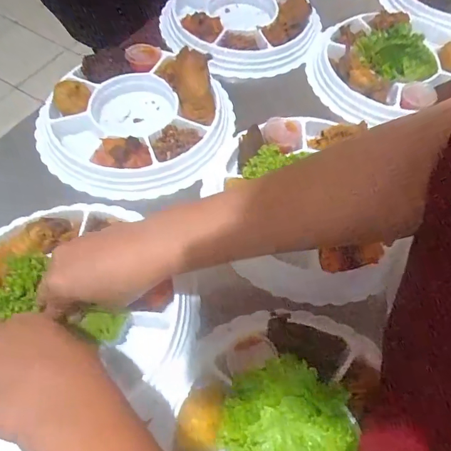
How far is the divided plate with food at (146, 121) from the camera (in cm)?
47.6
